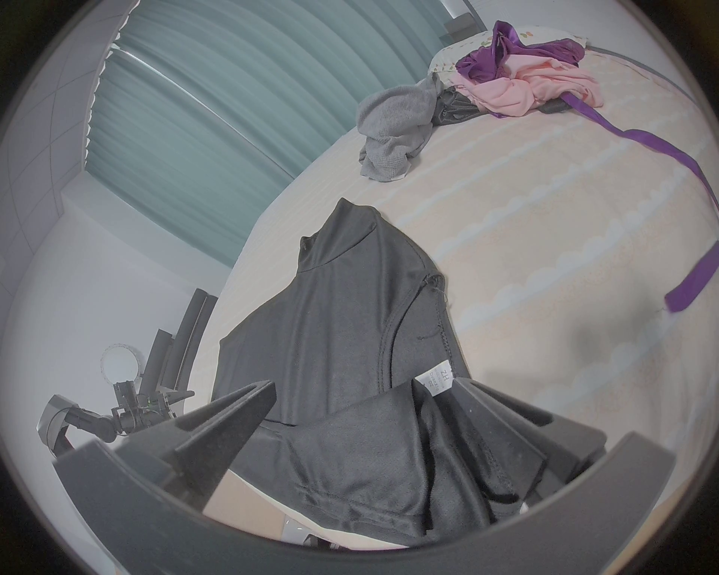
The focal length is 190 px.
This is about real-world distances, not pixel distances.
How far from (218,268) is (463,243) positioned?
2.698m

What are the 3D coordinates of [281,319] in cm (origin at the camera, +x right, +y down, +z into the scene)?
(-13.4, 5.5, 31.9)

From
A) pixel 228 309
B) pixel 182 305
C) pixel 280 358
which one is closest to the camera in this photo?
pixel 280 358

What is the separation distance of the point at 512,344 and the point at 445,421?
0.229 feet

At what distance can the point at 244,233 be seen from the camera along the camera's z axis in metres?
1.853

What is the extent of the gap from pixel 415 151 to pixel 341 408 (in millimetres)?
405

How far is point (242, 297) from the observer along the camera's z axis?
57.1 centimetres

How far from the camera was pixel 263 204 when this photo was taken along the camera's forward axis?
5.187ft

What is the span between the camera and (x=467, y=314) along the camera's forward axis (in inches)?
5.55

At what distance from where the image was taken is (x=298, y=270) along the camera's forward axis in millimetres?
350

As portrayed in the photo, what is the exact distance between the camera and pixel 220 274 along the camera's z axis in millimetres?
2112

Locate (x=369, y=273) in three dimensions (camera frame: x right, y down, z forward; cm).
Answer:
(1.2, -1.7, 23.2)

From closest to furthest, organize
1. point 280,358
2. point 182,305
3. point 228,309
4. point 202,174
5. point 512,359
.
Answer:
point 512,359, point 280,358, point 228,309, point 202,174, point 182,305

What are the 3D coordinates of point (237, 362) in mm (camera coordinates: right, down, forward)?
(-270, 167, 373)

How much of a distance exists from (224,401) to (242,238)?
2.292 m

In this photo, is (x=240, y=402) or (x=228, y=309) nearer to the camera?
(x=240, y=402)

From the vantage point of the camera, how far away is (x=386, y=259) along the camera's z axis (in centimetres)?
21.2

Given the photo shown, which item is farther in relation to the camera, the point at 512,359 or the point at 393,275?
the point at 393,275

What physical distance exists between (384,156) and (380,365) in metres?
0.300

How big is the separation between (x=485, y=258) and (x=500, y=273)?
20 mm

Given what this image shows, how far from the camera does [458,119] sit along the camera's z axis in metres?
0.274

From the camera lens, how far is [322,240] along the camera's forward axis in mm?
337

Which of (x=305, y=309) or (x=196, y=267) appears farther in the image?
(x=196, y=267)
